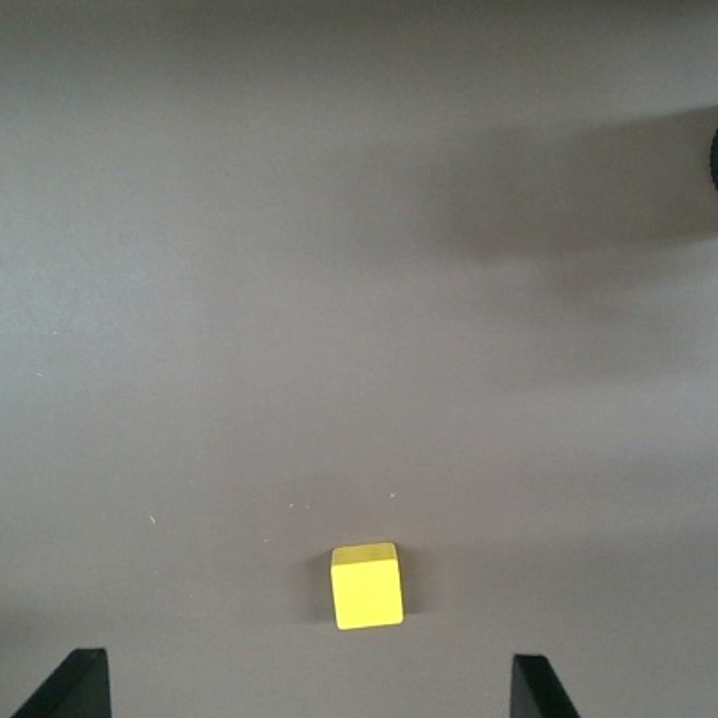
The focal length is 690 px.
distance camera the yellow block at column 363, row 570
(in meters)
The camera is 0.500 meters from the yellow block at column 363, row 570.
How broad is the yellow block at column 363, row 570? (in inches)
My estimate is 2.0 inches.
